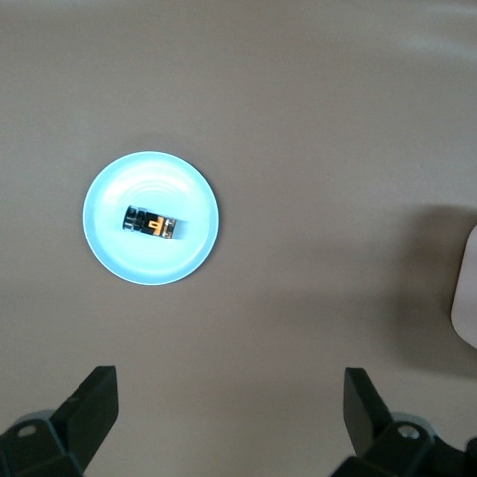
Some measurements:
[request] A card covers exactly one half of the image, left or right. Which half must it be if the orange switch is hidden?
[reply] left
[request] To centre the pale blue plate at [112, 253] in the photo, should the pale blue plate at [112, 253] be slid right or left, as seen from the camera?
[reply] right
